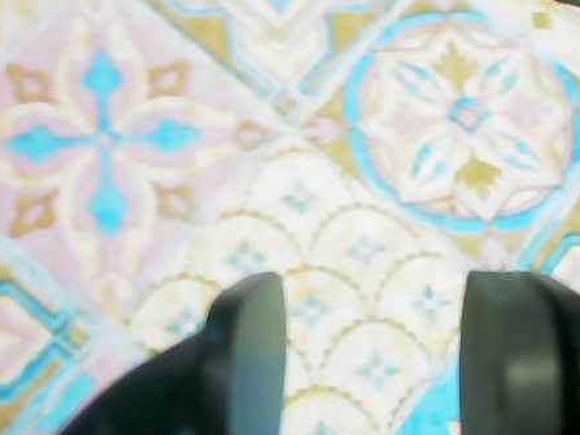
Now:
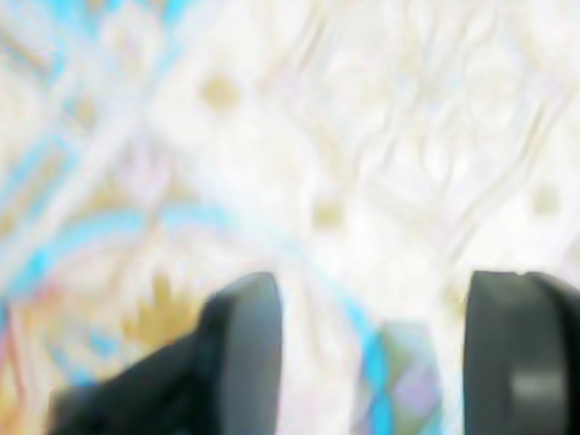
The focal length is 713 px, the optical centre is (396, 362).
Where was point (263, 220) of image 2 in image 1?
[508, 17]
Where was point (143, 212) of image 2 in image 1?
[444, 9]
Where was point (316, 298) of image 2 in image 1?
[538, 58]
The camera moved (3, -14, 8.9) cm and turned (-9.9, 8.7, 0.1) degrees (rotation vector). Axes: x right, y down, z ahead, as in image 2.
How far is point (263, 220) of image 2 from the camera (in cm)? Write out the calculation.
Match in image 1: (508, 17)
Lens distortion: small
With the camera's turn undone = (508, 17) rotated by (9.9, -8.7, -0.1) degrees = (404, -145)
Disparity in y = -145 - 220 = -365 px
Pixels from centre = -145 - 362 = -507 px
Depth = (focal length * move down - pixels from centre * move ahead) / disparity = (713 * (-14) - (-507) * 8.9) / (-365) = (-9982 - (-4512.3)) / (-365) = -5469.7 / (-365) = 15.0 cm
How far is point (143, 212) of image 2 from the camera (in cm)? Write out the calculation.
Match in image 1: (444, 9)
Lens distortion: small
With the camera's turn undone = (444, 9) rotated by (9.9, -8.7, -0.1) degrees = (334, -161)
Disparity in y = -161 - 212 = -373 px
Pixels from centre = -161 - 362 = -523 px
Depth = (focal length * move down - pixels from centre * move ahead) / disparity = (713 * (-14) - (-523) * 8.9) / (-373) = (-9982 - (-4654.7)) / (-373) = -5327.3 / (-373) = 14.3 cm
